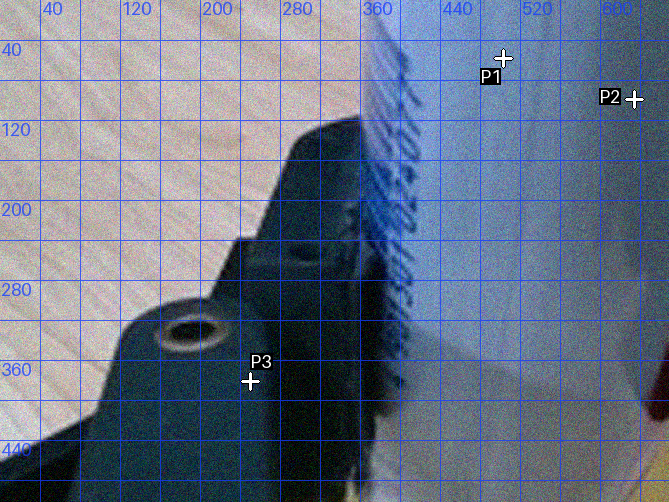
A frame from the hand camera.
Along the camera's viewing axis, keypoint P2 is 6.0 centimeters out.
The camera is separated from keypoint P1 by 6.0 centimeters.
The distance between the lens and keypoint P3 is 6.6 centimeters.
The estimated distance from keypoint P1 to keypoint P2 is 1.0 centimeters.
